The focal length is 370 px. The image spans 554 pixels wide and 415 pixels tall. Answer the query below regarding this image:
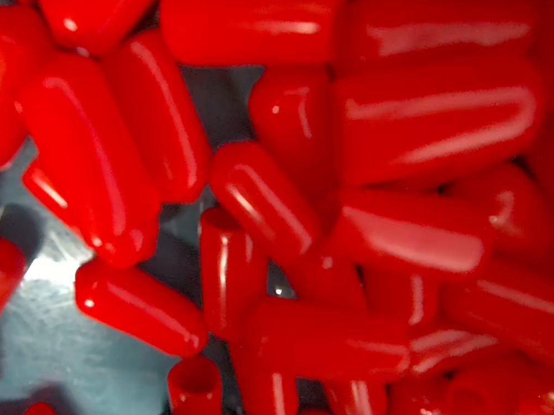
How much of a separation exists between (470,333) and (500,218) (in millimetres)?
23

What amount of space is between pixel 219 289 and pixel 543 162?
0.053 metres

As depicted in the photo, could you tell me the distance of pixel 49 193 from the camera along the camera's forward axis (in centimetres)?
5.0

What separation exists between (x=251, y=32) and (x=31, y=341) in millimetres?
73

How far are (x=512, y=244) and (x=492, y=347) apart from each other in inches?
0.89

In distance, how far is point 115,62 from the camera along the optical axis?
4.7cm

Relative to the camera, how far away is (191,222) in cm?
6.8

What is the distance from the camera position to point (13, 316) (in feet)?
0.220

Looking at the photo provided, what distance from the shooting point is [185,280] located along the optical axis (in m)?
0.072

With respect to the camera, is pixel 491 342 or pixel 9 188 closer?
pixel 9 188

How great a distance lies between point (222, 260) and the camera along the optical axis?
0.200 ft

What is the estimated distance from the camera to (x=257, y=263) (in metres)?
0.063

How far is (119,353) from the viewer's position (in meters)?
0.076

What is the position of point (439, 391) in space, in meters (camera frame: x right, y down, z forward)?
(0.031, 0.035, 0.083)

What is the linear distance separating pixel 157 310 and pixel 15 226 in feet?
0.102

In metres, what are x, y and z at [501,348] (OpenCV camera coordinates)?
(0.041, 0.026, 0.082)

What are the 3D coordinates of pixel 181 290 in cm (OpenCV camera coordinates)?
(-2.0, 1.6, 7.3)

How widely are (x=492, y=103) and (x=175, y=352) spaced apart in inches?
2.38

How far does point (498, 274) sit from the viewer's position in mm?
70
